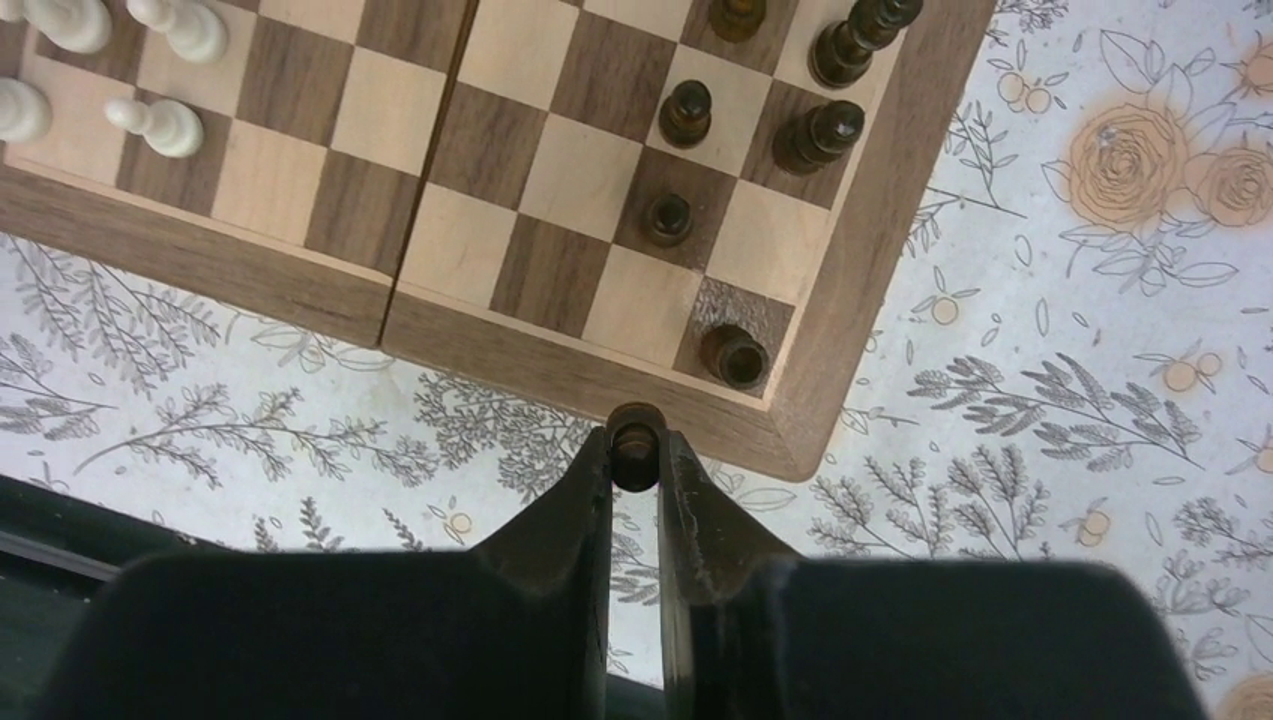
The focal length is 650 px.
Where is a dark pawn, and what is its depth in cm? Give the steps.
Pixel: (820, 134)
Endpoints: (807, 113), (831, 161)
Size in the image = sqrt((831 - 807)^2 + (161 - 113)^2) = 54 px
True size ≈ 1.4 cm
Depth = focal length * true size / size in the image = 650 * 1.4 / 54 = 16.9 cm
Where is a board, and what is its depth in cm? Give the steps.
Pixel: (545, 303)
Endpoints: (451, 100), (901, 244)
Size in the image = sqrt((901 - 451)^2 + (244 - 100)^2) = 472 px
True size ≈ 14.2 cm
Depth = focal length * true size / size in the image = 650 * 14.2 / 472 = 19.6 cm
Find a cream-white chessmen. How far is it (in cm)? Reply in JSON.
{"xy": [165, 123], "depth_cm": 18.3}
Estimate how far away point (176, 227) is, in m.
0.195
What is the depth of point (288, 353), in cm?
22.6
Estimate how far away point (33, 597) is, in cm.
23.7
